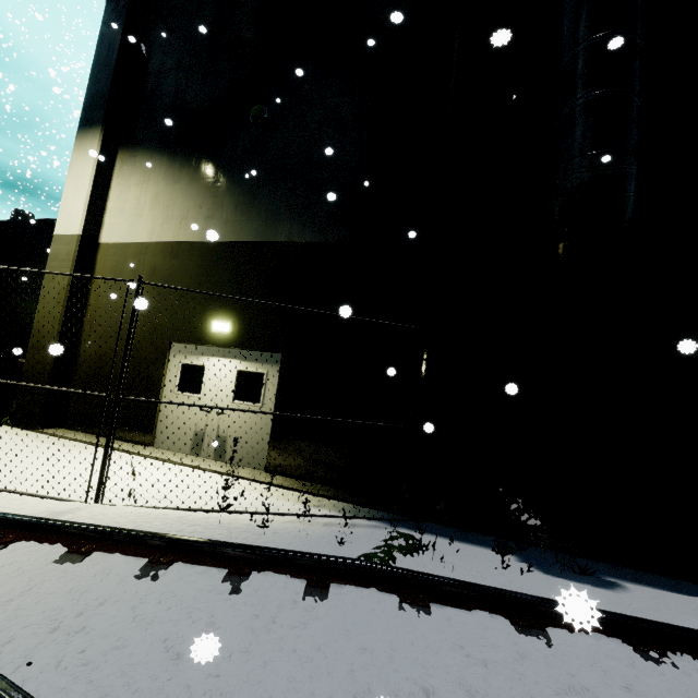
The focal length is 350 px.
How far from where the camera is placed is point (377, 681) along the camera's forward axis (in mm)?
2137

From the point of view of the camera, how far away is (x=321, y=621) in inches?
102

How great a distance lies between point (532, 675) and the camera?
2346 mm

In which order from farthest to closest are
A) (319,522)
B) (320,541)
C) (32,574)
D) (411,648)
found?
(319,522) → (320,541) → (32,574) → (411,648)

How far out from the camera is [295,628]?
8.21ft

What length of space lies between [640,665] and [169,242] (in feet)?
34.1

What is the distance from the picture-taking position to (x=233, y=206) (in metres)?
8.36

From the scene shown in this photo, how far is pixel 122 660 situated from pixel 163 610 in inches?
18.6

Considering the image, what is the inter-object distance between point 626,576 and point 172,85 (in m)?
14.1

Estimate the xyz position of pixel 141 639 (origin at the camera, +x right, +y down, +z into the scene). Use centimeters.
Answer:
(-133, 186, 223)

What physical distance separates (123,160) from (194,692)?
11.8m

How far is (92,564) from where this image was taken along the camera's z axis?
9.75 feet

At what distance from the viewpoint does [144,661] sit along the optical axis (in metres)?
2.07

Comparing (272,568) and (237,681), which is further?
(272,568)

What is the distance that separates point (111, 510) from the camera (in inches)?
169

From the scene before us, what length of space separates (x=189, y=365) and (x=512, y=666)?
25.6 feet

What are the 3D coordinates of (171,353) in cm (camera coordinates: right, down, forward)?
(-426, 12, 838)

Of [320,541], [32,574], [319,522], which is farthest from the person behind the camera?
[319,522]

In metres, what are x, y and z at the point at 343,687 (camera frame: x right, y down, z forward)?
(-0.04, 1.99, 2.05)

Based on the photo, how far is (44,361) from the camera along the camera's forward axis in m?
8.75

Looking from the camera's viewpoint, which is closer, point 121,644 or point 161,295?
point 121,644

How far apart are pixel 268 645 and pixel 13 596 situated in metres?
1.89

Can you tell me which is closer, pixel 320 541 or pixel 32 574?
pixel 32 574
